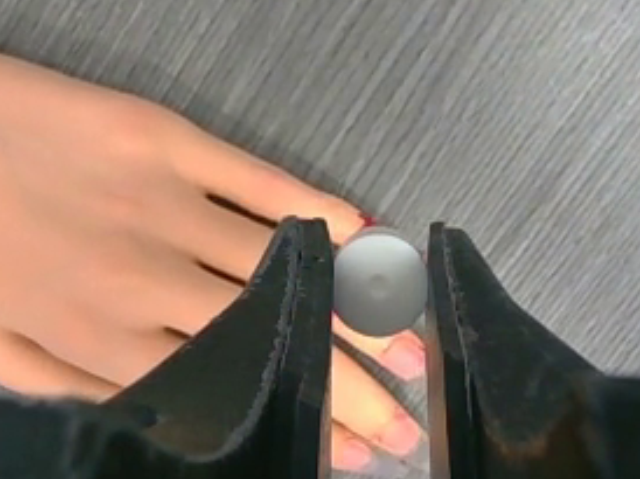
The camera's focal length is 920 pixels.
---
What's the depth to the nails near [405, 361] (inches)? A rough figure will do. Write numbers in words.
Ten inches
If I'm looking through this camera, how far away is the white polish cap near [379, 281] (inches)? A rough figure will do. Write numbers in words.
Five inches
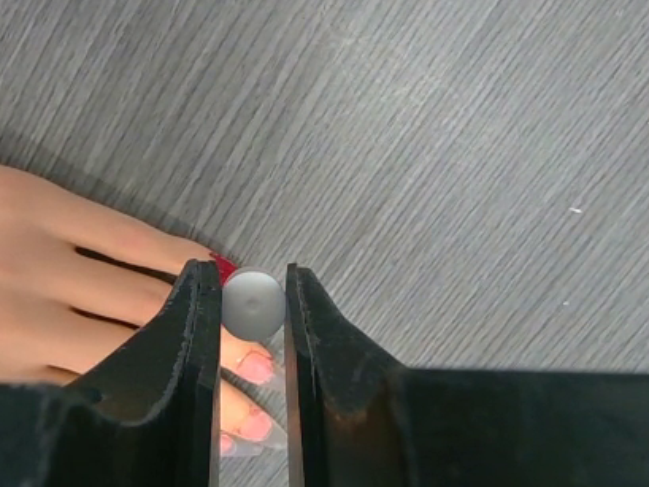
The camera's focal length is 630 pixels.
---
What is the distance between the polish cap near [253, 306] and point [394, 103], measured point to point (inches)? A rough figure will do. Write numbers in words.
Four inches
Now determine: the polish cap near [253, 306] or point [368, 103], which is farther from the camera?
Point [368, 103]
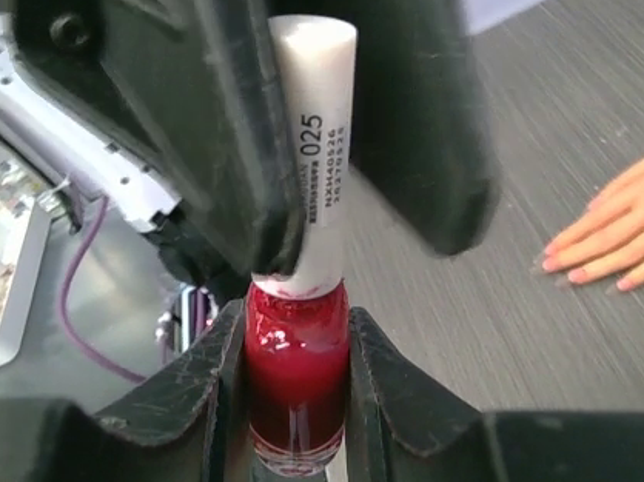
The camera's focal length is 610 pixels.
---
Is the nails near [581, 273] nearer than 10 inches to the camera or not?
No
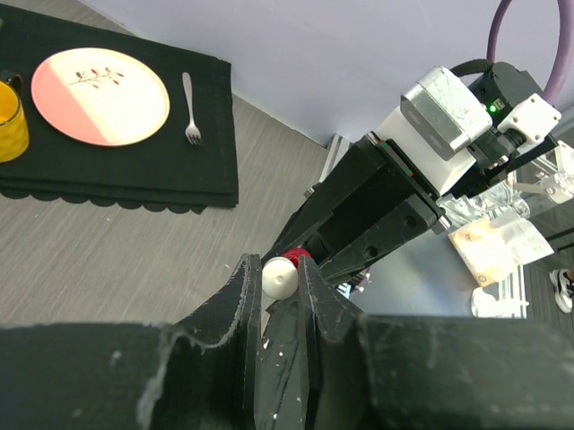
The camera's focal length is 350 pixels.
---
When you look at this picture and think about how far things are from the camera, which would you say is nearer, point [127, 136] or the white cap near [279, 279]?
The white cap near [279, 279]
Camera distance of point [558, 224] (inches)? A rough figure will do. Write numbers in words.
Ninety-five inches
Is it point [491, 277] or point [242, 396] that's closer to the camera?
Point [242, 396]
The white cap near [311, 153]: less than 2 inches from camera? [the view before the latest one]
No
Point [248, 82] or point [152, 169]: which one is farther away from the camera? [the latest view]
Point [248, 82]
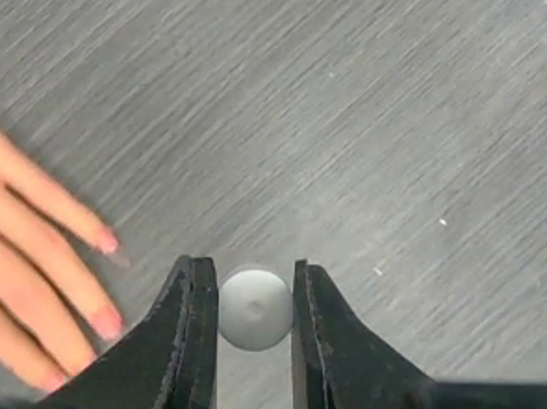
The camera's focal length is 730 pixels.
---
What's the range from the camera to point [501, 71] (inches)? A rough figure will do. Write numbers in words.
Twelve inches
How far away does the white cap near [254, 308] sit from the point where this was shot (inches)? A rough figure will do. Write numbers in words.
Five inches
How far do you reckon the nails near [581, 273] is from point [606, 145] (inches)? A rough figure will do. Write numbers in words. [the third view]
Six inches
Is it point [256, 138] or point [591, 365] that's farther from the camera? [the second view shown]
Point [591, 365]
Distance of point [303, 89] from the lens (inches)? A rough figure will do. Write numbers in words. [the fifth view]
Twelve inches
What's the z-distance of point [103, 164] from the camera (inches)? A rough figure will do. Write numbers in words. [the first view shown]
Nine inches
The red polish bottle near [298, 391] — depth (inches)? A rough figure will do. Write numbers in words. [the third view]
Four inches
